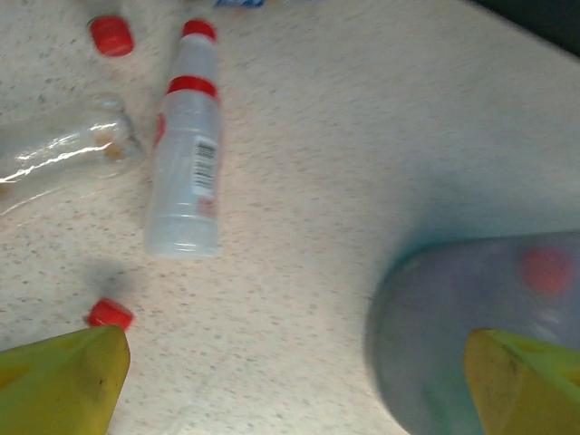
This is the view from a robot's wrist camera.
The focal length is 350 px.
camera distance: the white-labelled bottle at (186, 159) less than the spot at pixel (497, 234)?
yes
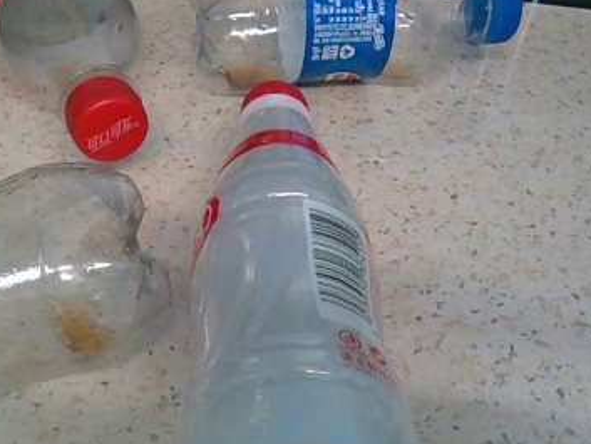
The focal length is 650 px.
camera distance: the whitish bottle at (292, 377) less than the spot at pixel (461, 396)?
yes
